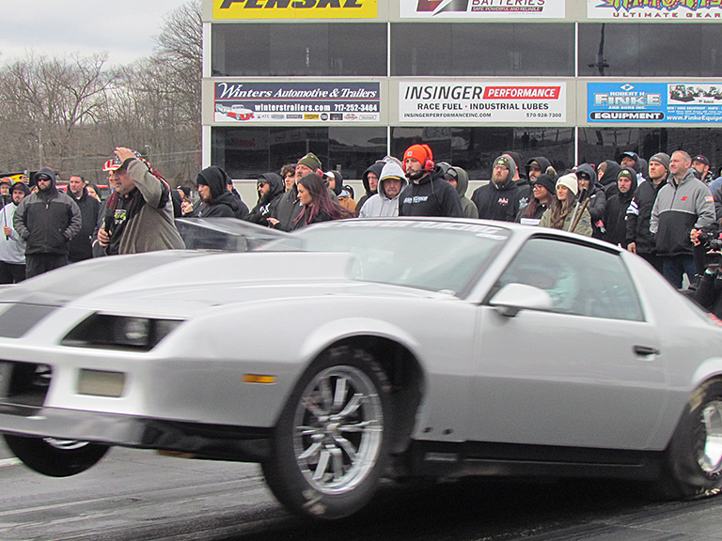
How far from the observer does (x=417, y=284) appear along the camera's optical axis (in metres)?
5.06

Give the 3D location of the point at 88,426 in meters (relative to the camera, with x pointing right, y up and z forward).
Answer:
(-0.95, -0.55, 3.96)

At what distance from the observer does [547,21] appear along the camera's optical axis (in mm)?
36856

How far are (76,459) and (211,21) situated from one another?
109 ft

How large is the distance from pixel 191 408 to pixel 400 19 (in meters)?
34.1

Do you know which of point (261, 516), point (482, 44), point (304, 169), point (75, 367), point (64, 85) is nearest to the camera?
point (75, 367)

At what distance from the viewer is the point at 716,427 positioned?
5973 mm

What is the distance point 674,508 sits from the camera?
18.7 feet

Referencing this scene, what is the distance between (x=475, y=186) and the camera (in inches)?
1456

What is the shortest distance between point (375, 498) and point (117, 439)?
2.19m

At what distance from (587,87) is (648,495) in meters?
32.2

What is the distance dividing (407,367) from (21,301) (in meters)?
1.58

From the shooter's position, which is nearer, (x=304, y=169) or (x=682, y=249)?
(x=304, y=169)

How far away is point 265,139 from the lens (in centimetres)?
3705

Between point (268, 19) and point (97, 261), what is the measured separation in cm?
3289

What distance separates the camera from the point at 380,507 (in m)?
5.62

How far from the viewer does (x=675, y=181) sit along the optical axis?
12131mm

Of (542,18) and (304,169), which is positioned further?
(542,18)

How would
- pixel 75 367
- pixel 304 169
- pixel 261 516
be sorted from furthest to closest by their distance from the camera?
pixel 304 169
pixel 261 516
pixel 75 367

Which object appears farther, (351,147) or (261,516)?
(351,147)

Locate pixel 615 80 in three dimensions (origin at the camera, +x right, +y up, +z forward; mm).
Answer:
(8374, 6270, 36692)

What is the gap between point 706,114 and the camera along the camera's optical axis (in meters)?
36.7

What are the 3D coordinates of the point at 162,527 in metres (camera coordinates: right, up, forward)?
(-0.91, -1.18, 5.18)
